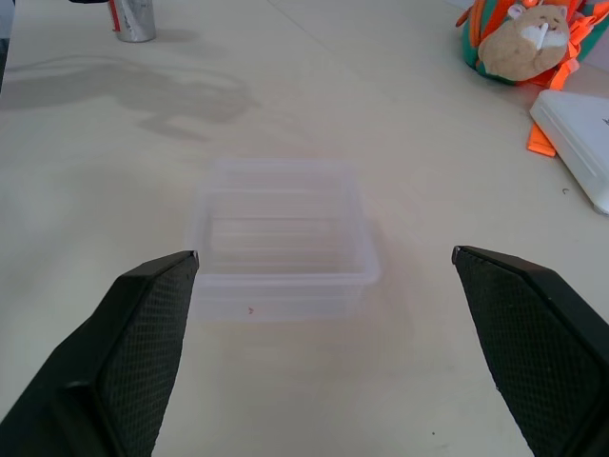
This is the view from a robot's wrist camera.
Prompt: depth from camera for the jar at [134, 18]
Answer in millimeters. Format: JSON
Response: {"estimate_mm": 462}

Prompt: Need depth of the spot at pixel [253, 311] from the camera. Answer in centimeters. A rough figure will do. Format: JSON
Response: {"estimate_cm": 21}

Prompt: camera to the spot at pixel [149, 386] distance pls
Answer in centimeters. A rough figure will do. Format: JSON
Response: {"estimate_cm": 7}

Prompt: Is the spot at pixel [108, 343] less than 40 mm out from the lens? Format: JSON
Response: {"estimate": false}

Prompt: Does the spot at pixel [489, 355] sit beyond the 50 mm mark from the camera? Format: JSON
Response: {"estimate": true}

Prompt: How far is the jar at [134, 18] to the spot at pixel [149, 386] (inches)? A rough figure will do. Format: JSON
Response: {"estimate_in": 20}

